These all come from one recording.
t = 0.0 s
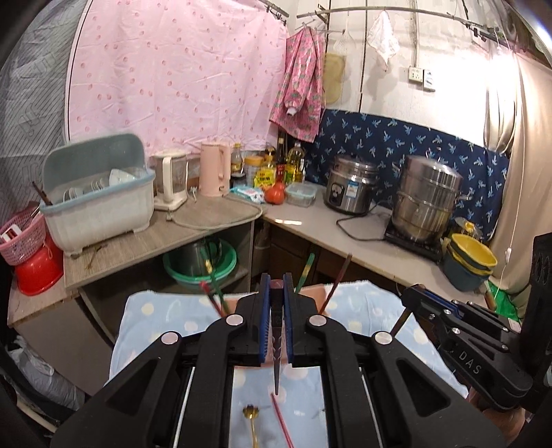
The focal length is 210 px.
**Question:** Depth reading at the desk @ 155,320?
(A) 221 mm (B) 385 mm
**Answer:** (B) 385 mm

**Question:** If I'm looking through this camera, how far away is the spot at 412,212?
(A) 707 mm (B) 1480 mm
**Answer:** (A) 707 mm

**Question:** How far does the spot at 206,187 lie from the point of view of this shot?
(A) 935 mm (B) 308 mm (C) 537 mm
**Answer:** (A) 935 mm

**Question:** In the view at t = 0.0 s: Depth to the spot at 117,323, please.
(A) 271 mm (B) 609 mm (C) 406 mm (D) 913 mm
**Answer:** (B) 609 mm

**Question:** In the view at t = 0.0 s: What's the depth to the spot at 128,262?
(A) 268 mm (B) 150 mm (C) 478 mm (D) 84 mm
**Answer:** (C) 478 mm

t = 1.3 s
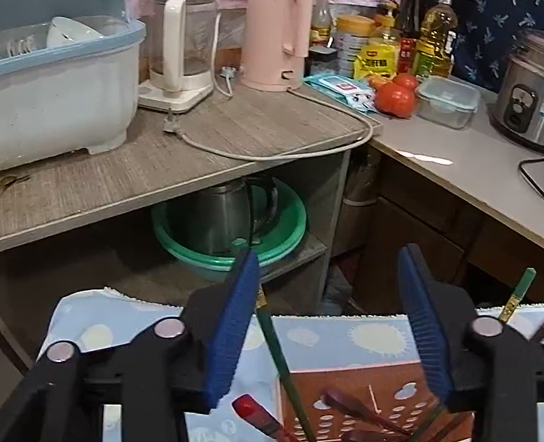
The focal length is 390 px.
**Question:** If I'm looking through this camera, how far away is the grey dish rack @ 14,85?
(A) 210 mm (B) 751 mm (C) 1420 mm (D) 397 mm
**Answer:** (D) 397 mm

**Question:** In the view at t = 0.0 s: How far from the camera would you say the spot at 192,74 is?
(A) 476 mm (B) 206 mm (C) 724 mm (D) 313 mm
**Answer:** (C) 724 mm

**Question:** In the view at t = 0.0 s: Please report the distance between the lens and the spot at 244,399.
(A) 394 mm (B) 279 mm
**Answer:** (B) 279 mm

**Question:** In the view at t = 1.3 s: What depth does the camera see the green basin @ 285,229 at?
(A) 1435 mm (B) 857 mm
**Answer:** (B) 857 mm

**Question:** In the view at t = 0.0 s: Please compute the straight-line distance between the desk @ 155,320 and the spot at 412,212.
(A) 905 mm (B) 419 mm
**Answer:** (A) 905 mm

